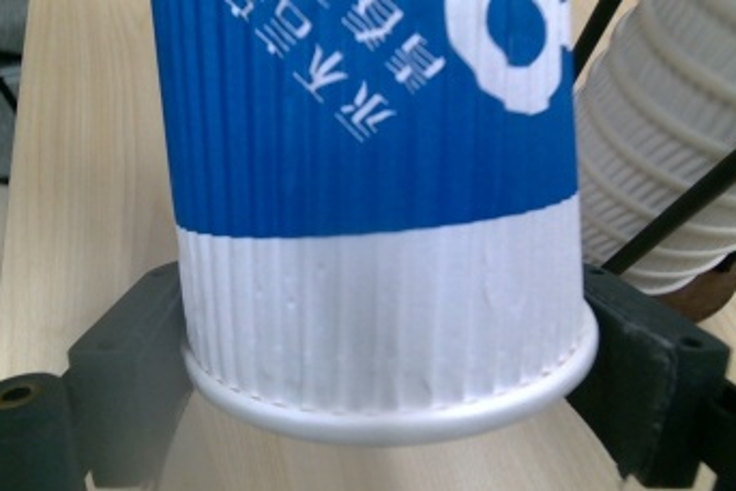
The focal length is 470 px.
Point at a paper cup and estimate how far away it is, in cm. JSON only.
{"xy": [370, 144], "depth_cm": 5.5}
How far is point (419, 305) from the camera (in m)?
0.059
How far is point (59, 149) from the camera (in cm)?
24.1
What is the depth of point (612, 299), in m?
0.081
